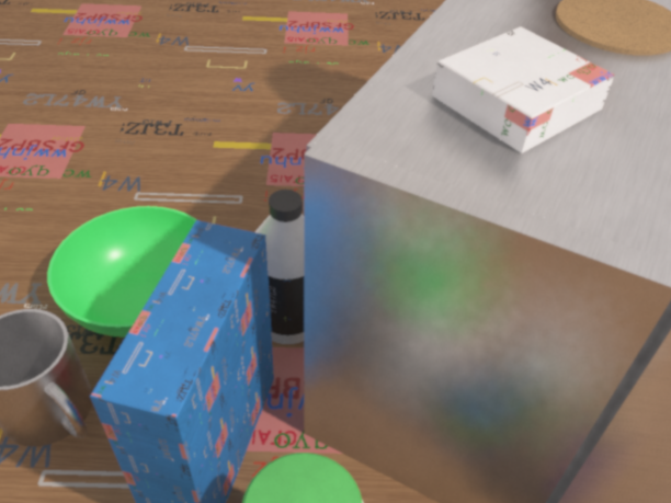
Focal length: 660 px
How far does the mug located at 21,359 sit from the box located at 521,88 in centimetres? Roughly is fine. Just the number. 51
How much farther from the camera is the bowl located at 115,265 than the box located at 521,88 in centimetres? Roughly is fine. Just the number. 35
which is nearer, the surface at 65,209 or the mug located at 21,359 mug located at 21,359
Which object lies further away from the lens, the surface at 401,22 or the surface at 339,425? surface at 401,22
How far into the scene is the surface at 487,460, counting from the camera in centimetres? Roughly is fine. Just the number. 50
How much depth separates the surface at 624,272 from the surface at 579,487 in centimetres? Roughly is fine. Just the number. 13
How far does the bowl located at 115,265 sit from the surface at 624,272 in centimetres? Roughly is fine. Just the number. 57
Looking at this photo, what's the depth of the surface at 257,332 in centimetres? Roughly is fine. Just the number. 55
